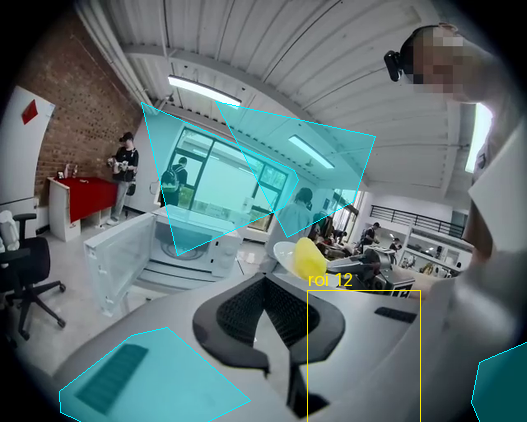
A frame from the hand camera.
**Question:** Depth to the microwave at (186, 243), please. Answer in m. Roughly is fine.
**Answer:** Around 0.7 meters

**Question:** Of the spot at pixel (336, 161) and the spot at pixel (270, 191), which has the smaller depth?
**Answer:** The spot at pixel (336, 161)

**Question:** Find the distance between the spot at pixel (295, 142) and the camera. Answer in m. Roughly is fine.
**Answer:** Around 2.0 meters

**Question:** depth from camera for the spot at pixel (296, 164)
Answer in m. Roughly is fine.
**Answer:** Around 3.8 meters

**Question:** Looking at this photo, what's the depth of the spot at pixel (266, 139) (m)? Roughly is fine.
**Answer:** Around 2.9 meters

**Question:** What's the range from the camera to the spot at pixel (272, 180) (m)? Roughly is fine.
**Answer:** Around 4.0 meters

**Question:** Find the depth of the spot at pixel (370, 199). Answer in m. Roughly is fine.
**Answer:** Around 5.0 meters

